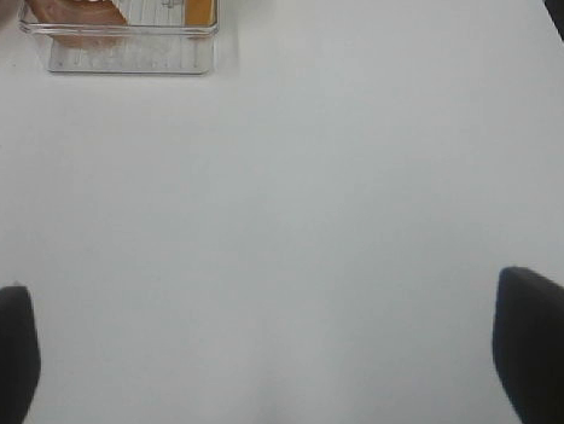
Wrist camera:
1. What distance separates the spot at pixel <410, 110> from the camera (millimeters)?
443 millimeters.
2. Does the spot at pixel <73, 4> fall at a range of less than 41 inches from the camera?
Yes.
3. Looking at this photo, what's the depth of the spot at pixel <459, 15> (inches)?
20 inches.
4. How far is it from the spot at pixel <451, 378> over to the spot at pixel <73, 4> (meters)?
0.36 meters.
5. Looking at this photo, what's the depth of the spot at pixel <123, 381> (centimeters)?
33 centimeters.
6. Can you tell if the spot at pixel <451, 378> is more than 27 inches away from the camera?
No.
